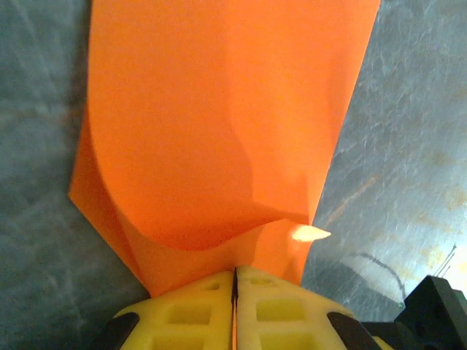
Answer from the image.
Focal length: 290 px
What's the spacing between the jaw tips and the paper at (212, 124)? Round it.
The gap is 2 inches.
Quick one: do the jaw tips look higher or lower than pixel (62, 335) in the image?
In the image, the jaw tips appear higher than pixel (62, 335).
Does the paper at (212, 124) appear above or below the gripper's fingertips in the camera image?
The paper at (212, 124) appears above the gripper's fingertips in the camera image.
